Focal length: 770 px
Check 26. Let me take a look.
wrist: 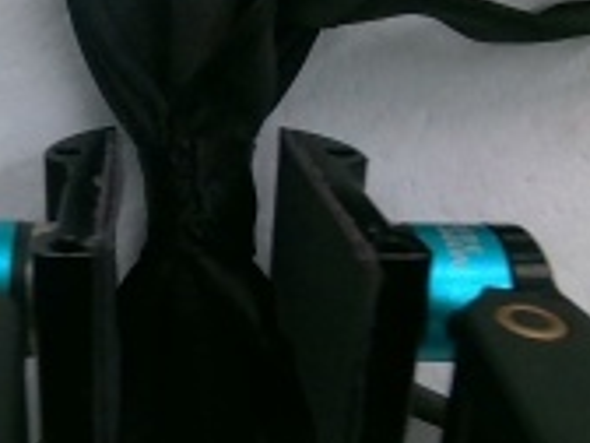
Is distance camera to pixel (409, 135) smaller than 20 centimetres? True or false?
true
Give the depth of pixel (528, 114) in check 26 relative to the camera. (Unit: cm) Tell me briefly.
Pixel (528, 114) in check 26 sits about 12.7 centimetres away.
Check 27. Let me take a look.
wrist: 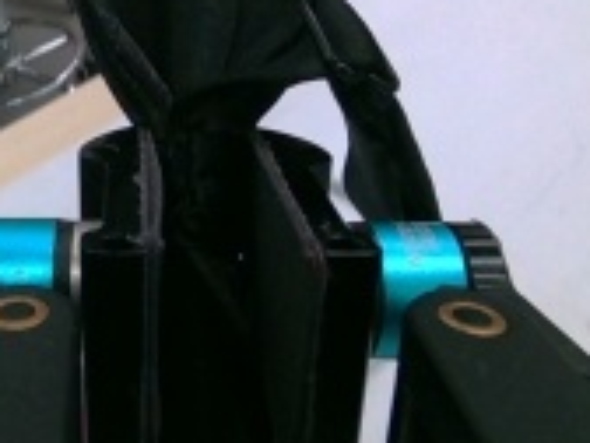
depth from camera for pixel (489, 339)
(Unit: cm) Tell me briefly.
7.5 centimetres.
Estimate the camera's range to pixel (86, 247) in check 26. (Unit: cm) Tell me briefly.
I'd estimate 7.1 centimetres.
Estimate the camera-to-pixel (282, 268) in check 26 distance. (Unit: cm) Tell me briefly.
Looks like 9.6 centimetres.
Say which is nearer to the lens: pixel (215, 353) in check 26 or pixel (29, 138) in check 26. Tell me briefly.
Pixel (215, 353) in check 26, I think.
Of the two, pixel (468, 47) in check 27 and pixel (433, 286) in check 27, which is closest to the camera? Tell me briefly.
Pixel (433, 286) in check 27 is the nearer one.
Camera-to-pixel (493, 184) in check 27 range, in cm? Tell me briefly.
40.0 centimetres or so.
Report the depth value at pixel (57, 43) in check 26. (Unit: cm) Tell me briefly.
The camera is 11.5 centimetres from pixel (57, 43) in check 26.
